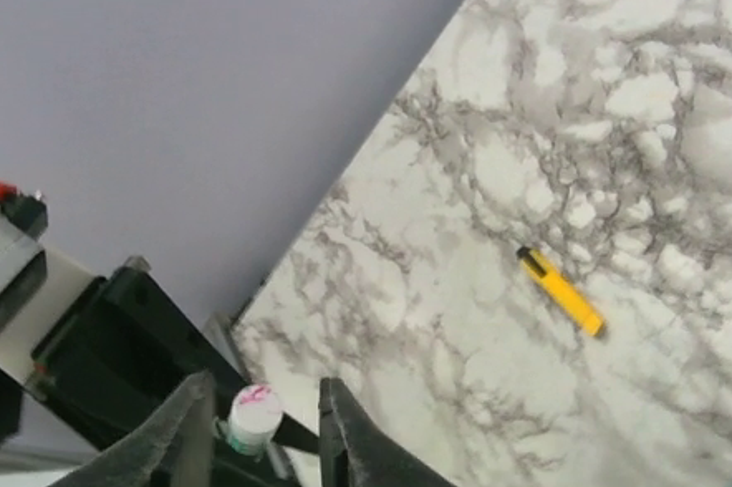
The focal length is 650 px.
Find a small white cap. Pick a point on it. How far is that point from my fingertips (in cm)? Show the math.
Where the fingertips would meet: at (271, 389), depth ≈ 14.9 cm
Small white cap: at (255, 414), depth ≈ 26.0 cm
Ahead = object depth - fingertip depth = 26.0 - 14.9 = 11.1 cm
Right of the fingertips ≈ -1.0 cm
Down from the fingertips ≈ 2.5 cm
Total distance = √(ahead² + right² + down²) = √(11.1² + (-1.0)² + 2.5²) = 11.4 cm
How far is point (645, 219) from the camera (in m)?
0.464
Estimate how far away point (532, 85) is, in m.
0.581
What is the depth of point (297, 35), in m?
0.693
